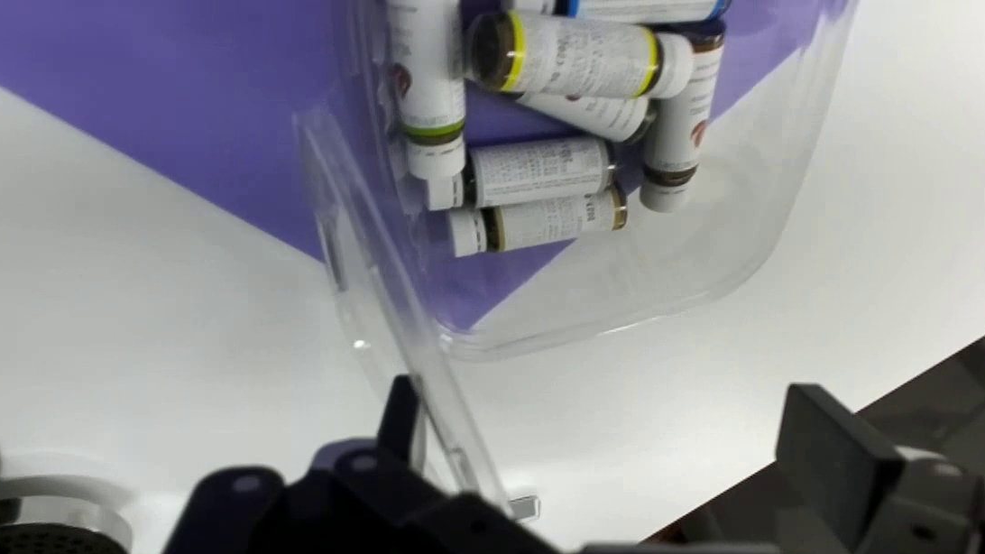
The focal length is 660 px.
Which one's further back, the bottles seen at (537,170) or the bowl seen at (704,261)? The bowl lies farther out.
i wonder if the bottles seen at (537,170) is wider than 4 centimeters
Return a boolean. false
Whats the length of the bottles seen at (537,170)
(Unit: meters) 0.077 meters, roughly.
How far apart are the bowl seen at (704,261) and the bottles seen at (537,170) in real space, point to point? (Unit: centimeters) Best guess: 14.8 centimeters.
